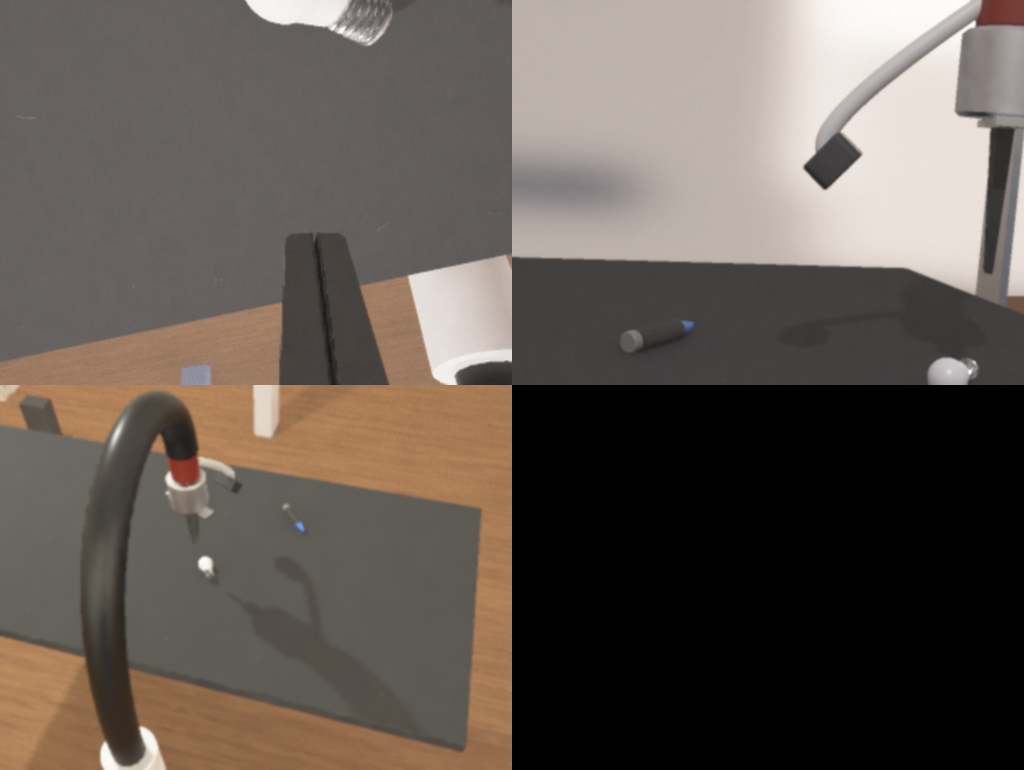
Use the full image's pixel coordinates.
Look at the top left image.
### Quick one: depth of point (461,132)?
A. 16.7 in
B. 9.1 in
B

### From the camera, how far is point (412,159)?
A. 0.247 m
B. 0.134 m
A

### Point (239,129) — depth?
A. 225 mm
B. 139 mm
A

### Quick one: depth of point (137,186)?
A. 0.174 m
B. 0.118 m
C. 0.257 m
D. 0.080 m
C

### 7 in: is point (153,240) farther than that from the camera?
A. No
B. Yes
B

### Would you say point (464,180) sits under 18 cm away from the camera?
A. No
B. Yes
A

